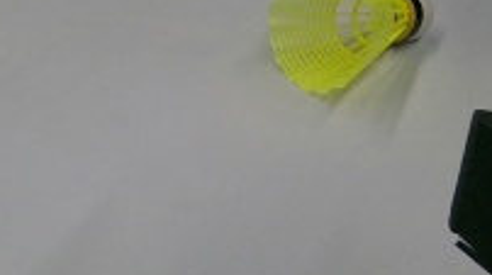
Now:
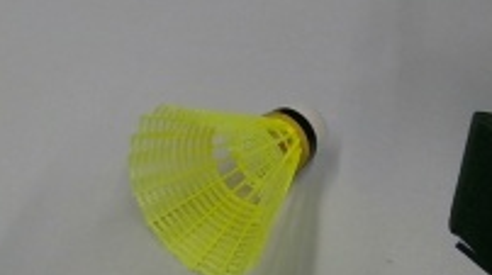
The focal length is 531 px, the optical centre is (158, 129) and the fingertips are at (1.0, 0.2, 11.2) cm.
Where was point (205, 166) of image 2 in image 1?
[328, 27]
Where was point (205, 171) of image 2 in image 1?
[328, 30]
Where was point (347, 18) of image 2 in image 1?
out of view
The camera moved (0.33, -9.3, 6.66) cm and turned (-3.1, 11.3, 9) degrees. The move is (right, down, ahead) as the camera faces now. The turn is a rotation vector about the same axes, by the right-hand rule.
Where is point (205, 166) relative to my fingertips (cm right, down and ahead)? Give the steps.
Same point in image 1: (328, 27)
Lens distortion: small
With the camera's turn undone = (328, 27) rotated by (3.1, -11.3, -9) degrees = (200, -15)
Shift in y = -15 - 166 = -181 px
Pixels from centre = -15 - 129 = -144 px
Depth = (focal length * move down - pixels from centre * move ahead) / shift = (531 * (-9.3) - (-144) * 6.66) / (-181) = (-4938.3 - (-959.04)) / (-181) = -3979.26 / (-181) = 22.0 cm
Right of the camera = (x - centre x) * depth / focal length = (205 - 158) * 22.0 / 531 = 1.9 cm
Down from the camera = (y - centre y) * depth / focal length = (166 - 129) * 22.0 / 531 = 1.5 cm
From the fingertips = (right, down, depth) - fingertips = (1.9, 1.5, 22.0) - (1.0, 0.2, 11.2) = (0.9, 1.3, 10.8) cm
Between the fingers? no
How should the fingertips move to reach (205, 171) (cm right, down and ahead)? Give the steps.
Same point in image 1: (328, 30)
Lens distortion: small
With the camera's turn undone = (328, 30) rotated by (3.1, -11.3, -9) degrees = (201, -12)
Shift in y = -12 - 171 = -183 px
Pixels from centre = -12 - 129 = -141 px
Depth = (focal length * move down - pixels from centre * move ahead) / shift = (531 * (-9.3) - (-141) * 6.66) / (-183) = (-4938.3 - (-939.06)) / (-183) = -3999.24 / (-183) = 21.9 cm
Right of the camera = (x - centre x) * depth / focal length = (205 - 158) * 21.9 / 531 = 1.9 cm
Down from the camera = (y - centre y) * depth / focal length = (171 - 129) * 21.9 / 531 = 1.7 cm
From the fingertips = (right, down, depth) - fingertips = (1.9, 1.7, 21.9) - (1.0, 0.2, 11.2) = (0.9, 1.5, 10.7) cm
Between the fingers? no
